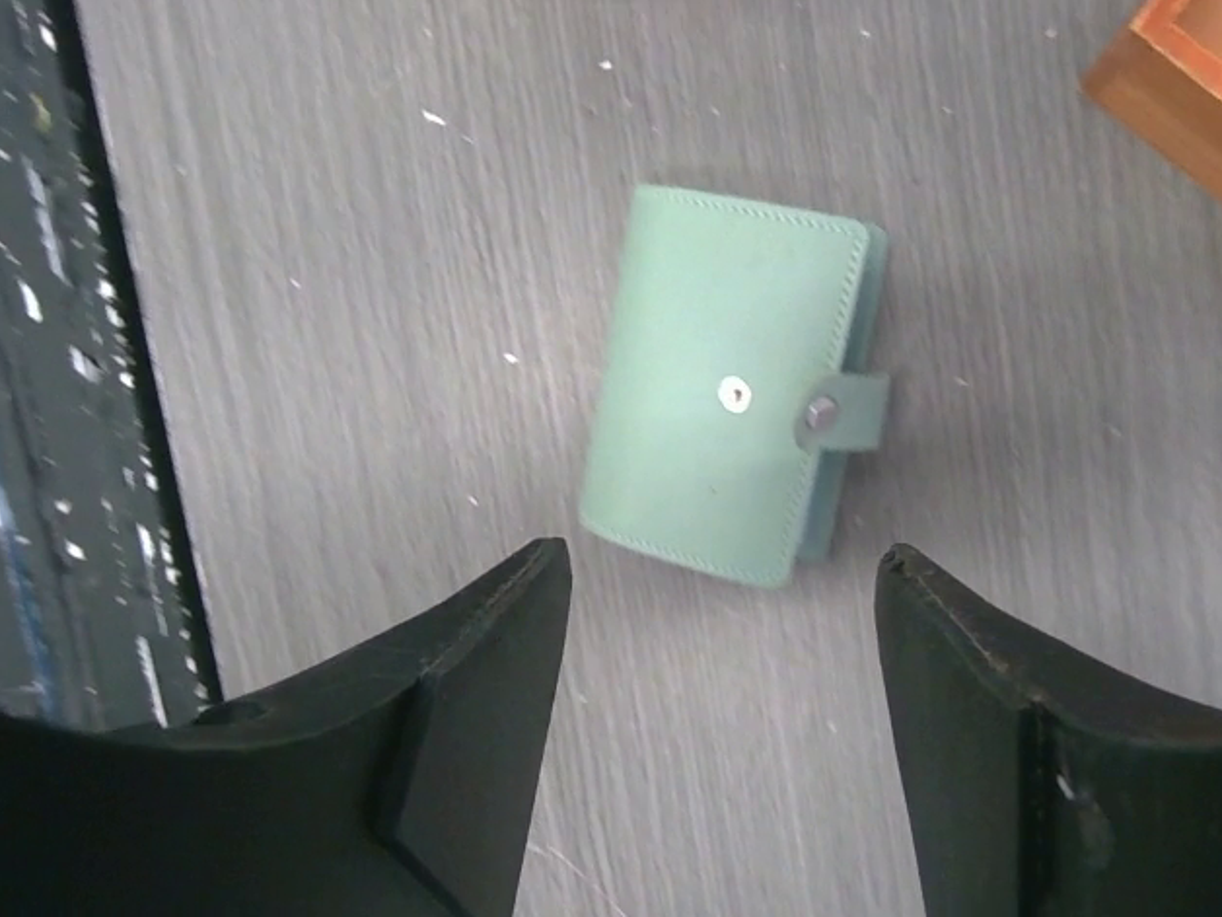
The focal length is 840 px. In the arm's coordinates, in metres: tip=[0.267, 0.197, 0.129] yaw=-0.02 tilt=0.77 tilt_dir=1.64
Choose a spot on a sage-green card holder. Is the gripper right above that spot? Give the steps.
Sage-green card holder: at (740, 405)
Spot straight below the gripper: (748, 492)
Gap right in the image ≈ -0.002 m
Gap up in the image ≈ 0.024 m
Image right, in the arm's axes = (cos(yaw), sin(yaw)) = (cos(-0.02), sin(-0.02)) = (1.000, -0.020)
Image up, in the arm's axes = (-sin(yaw), cos(yaw)) = (0.020, 1.000)
Move = gap right × image right + gap up × image up = -0.002 × (1.000, -0.020) + 0.024 × (0.020, 1.000) = (-0.002, 0.024) m
Goal = tip + move = (0.267, 0.197) + (-0.002, 0.024) = (0.265, 0.221) m
Length of the move = √((-0.002)² + 0.024²) = 0.024 m
Lined up (within 0.02 m)? 0.024 ≥ 0.02, so no
